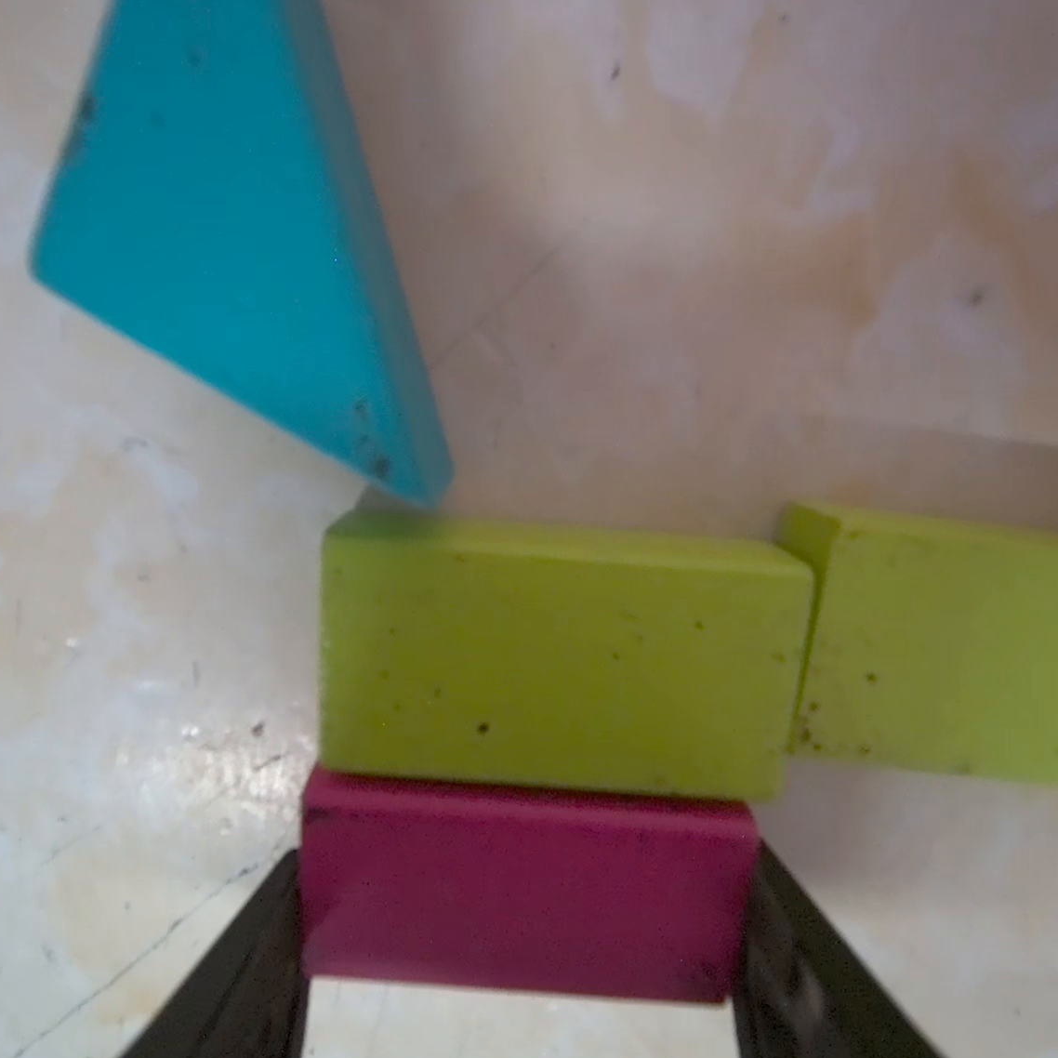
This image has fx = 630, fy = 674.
How long would a straight line from the dark magenta block at 524,892 to the lime block at 556,661 be? [metres]
0.031
gripper aperture needed for the dark magenta block at 524,892? [metres]
0.028
I'd like the real length of the dark magenta block at 524,892, please. [metres]
0.060
Along the viewing direction, how far away is the lime block at 556,661? [metres]
0.078
I'd like the distance from the camera to the dark magenta block at 524,892. [metres]
0.084
